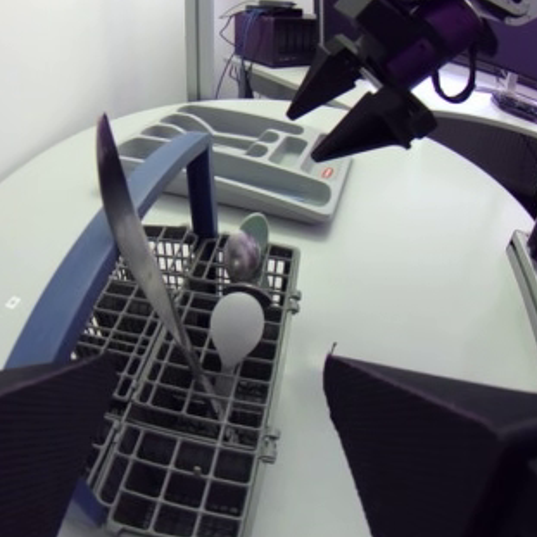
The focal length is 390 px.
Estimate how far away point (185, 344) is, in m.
0.182
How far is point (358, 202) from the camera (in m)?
0.573
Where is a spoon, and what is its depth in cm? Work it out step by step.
Position in the image: (239, 315)
Opposite edges: (209, 331), (250, 352)
Size in the image = √((250 − 209)² + (352 − 331)²) = 46 px
True size ≈ 2.4 cm
Distance from the camera = focal length × true size / size in the image = 390 × 2.4 / 46 = 20.3 cm
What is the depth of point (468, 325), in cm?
38.0
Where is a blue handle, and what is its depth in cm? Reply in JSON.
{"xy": [63, 309], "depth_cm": 11.7}
